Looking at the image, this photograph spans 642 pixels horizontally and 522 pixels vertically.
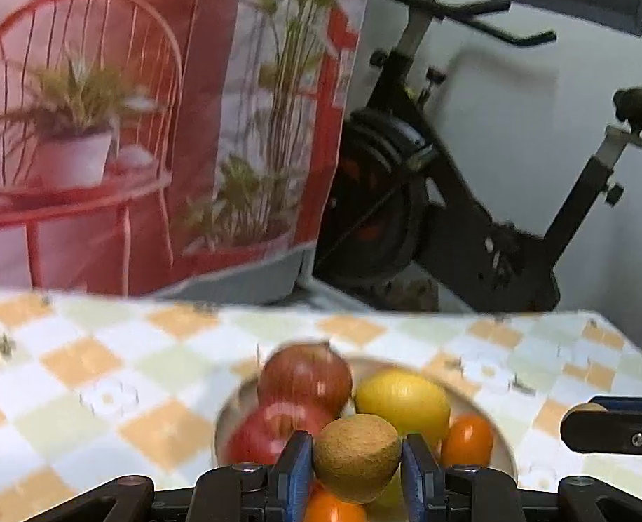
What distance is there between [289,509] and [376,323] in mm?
410

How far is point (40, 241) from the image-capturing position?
791mm

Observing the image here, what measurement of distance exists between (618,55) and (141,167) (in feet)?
3.921

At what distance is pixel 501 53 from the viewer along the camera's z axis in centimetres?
137.2

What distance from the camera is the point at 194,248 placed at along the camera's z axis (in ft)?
3.584

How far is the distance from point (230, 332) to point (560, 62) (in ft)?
4.122

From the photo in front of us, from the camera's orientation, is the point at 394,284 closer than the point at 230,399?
No

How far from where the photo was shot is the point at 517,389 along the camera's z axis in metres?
0.431

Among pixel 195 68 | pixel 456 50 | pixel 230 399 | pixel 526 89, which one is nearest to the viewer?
pixel 230 399

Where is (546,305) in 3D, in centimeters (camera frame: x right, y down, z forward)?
(55.7, 10.2, 121.3)

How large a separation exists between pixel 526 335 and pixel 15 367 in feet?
1.624

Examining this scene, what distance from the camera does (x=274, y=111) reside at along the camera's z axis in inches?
44.15

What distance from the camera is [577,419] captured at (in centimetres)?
20.0

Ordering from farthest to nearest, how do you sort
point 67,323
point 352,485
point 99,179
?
1. point 99,179
2. point 67,323
3. point 352,485

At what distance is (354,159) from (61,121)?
0.816 meters

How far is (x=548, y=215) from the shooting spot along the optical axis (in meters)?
1.374

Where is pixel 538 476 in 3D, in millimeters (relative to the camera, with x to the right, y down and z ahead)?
(156, 152, 330)

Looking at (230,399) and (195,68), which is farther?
(195,68)

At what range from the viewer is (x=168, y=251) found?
1037 millimetres

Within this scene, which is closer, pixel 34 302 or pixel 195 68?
pixel 34 302

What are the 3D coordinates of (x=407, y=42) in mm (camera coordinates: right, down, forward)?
(212, -564, 1252)

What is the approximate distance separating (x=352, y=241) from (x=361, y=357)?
108.8 centimetres

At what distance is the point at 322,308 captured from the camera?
58.33 inches
